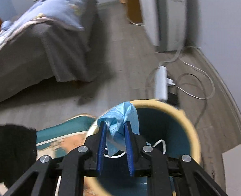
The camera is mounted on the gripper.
Next, the distance between the spot at (x=97, y=9) and the power strip at (x=161, y=81). Answer in a sentence. In the real scene, the spot at (x=97, y=9) and the power strip at (x=161, y=81) are separated by 184.2 cm, point to point.
Next, the distance between the spot at (x=160, y=4) and the blue face mask at (x=121, y=123). Answer in a sentence. In the real scene, the spot at (x=160, y=4) and the blue face mask at (x=121, y=123) are separated by 77.0 cm, point to point.
Next, the distance between the spot at (x=219, y=80) and the spot at (x=186, y=108). Answer in a sentence. In the real scene, the spot at (x=219, y=80) and the spot at (x=186, y=108) are separated by 27.8 cm, point to point.
Next, the distance between the spot at (x=78, y=152) and the spot at (x=197, y=31). Answer in a sentence. In the real scene, the spot at (x=78, y=152) and the spot at (x=197, y=31) are separated by 91.1 cm, point to point.
Say whether the blue face mask at (x=121, y=123) sits closer to the lens than the power strip at (x=161, y=81) does. (Y/N) Y.
Compute the depth of the spot at (x=97, y=9) in camera coordinates. Answer in a sentence. The spot at (x=97, y=9) lies at roughly 166.6 cm from the camera.
